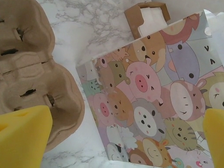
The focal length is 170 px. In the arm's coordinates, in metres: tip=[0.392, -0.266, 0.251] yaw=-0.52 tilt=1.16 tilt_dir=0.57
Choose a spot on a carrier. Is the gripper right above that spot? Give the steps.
Carrier: pixel (27, 68)
Going straight down, the gripper lands at: (7, 128)
Gap right in the picture ≈ -0.016 m (measured in the arm's xy plane; from this camera angle, the point appears right of the landing spot)
Gap up in the picture ≈ 0.067 m
Picture right, in the arm's axes = (cos(yaw), sin(yaw)) = (cos(-0.52), sin(-0.52)) = (0.868, -0.497)
Picture up, in the arm's axes = (-sin(yaw), cos(yaw)) = (0.497, 0.868)
Move = gap right × picture right + gap up × picture up = -0.016 × (0.868, -0.497) + 0.067 × (0.497, 0.868) = (0.019, 0.066) m
Target = tip + move = (0.392, -0.266) + (0.019, 0.066) = (0.411, -0.200) m
Distance to move = √(0.019² + 0.066²) = 0.069 m
Lined up (within 0.02 m)? 0.069 ≥ 0.02, so no
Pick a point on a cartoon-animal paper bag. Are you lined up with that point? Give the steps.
Cartoon-animal paper bag: pixel (161, 90)
Going straight down, the gripper lands at: (7, 128)
Gap right in the picture ≈ 0.120 m
Gap up in the picture ≈ 0.049 m
Picture right, in the arm's axes = (cos(yaw), sin(yaw)) = (cos(-0.52), sin(-0.52)) = (0.868, -0.497)
Picture up, in the arm's axes = (-sin(yaw), cos(yaw)) = (0.497, 0.868)
Move = gap right × picture right + gap up × picture up = 0.120 × (0.868, -0.497) + 0.049 × (0.497, 0.868) = (0.129, -0.017) m
Target = tip + move = (0.392, -0.266) + (0.129, -0.017) = (0.521, -0.283) m
Distance to move = √(0.129² + (-0.017)²) = 0.130 m
Lined up (within 0.02 m)? 0.130 ≥ 0.02, so no
